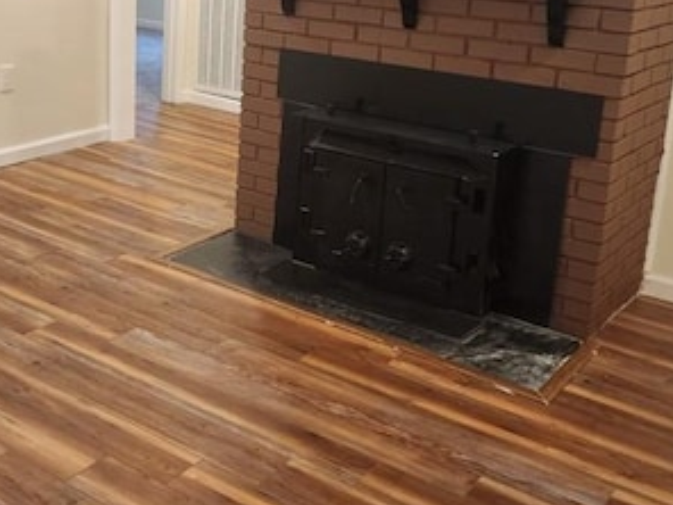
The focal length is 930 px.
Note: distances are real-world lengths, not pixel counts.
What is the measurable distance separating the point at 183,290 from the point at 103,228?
658 mm

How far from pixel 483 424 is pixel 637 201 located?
3.60 feet

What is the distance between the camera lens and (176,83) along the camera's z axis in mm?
5755

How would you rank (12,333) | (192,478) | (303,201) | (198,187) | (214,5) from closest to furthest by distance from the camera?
(192,478), (12,333), (303,201), (198,187), (214,5)

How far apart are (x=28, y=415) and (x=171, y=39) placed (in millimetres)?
3747

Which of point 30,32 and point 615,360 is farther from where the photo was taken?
point 30,32

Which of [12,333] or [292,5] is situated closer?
[12,333]

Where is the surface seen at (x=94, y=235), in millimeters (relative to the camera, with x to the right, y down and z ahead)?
(-935, -64, 3530)

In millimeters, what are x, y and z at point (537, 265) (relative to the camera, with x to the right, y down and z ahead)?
(632, 32, 3060)

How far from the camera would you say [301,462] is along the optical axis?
228 centimetres

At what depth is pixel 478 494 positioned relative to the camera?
2239 mm

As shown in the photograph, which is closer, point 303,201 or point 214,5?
point 303,201

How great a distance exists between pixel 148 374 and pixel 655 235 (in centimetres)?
185

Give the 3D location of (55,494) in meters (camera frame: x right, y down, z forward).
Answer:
(-0.62, 0.53, 2.07)

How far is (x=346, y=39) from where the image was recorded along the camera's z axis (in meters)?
3.20

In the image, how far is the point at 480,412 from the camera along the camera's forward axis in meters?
2.58

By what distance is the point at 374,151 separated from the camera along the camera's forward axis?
3.03 meters

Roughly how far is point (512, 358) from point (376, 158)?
0.74 m

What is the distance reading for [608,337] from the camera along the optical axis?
3.09 metres

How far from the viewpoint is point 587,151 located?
2.87 m

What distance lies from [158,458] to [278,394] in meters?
0.43

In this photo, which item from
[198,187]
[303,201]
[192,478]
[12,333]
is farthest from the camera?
[198,187]

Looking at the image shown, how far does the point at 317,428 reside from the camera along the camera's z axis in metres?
2.43
